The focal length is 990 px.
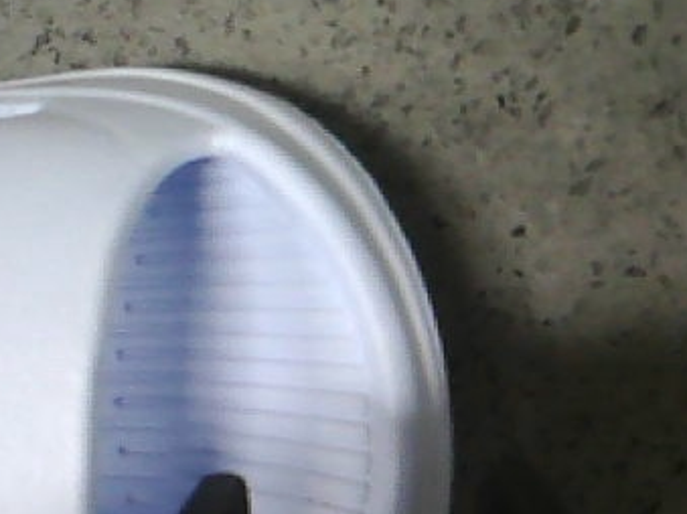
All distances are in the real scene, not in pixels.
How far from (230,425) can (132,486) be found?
18 millimetres

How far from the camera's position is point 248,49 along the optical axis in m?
0.186

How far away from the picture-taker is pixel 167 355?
160 millimetres

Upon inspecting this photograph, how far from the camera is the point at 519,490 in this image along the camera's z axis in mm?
103

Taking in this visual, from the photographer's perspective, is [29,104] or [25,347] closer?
[25,347]

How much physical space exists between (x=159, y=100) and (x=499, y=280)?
64 mm

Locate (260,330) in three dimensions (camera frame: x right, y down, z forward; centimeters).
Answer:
(-1.3, 1.2, 15.9)

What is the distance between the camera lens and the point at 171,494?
0.155m

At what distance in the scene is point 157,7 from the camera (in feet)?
0.639

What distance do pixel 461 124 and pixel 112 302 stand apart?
0.065 meters

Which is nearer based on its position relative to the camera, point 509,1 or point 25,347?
point 25,347

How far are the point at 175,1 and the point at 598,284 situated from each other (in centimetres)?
9.8

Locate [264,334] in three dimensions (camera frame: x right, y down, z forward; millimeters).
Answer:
(-13, 13, 159)

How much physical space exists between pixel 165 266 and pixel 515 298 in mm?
57

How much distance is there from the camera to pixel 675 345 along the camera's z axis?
0.494ft

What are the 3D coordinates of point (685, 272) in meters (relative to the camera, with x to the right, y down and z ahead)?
(0.052, 0.002, 0.151)

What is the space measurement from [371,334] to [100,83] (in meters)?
0.073

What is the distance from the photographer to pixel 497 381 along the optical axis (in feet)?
0.530

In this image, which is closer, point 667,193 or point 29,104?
point 667,193

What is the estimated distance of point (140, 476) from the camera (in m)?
0.152

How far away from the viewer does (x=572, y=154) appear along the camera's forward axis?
0.523 feet
